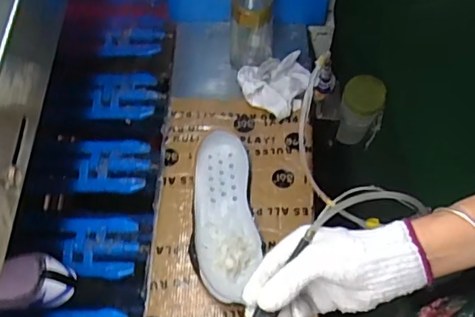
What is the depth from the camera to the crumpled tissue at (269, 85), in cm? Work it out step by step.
Edges: (242, 96), (310, 73)
Physical size across the view ~ 11.6 cm
Size in pixels = sqrt((310 - 242)**2 + (96 - 73)**2) = 72 px
Focal length ~ 500 px
Depth = focal length * physical size / size in pixels = 500 * 11.6 / 72 = 80.6 cm
